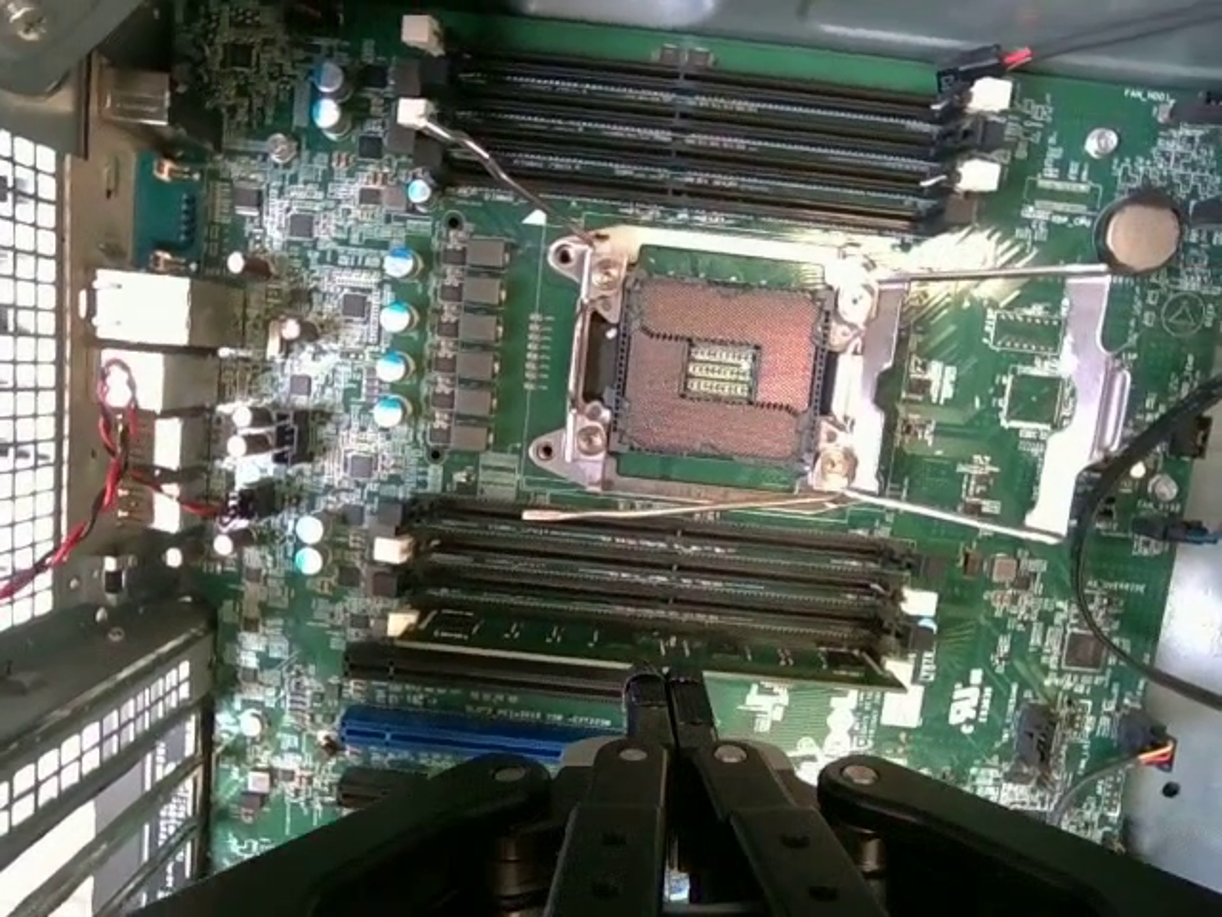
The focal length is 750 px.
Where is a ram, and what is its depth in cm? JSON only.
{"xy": [575, 644], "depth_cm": 20.5}
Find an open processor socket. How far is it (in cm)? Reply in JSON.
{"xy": [724, 365], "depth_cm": 21.5}
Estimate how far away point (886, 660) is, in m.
0.216
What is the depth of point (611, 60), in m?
0.203
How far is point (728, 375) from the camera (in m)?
0.215
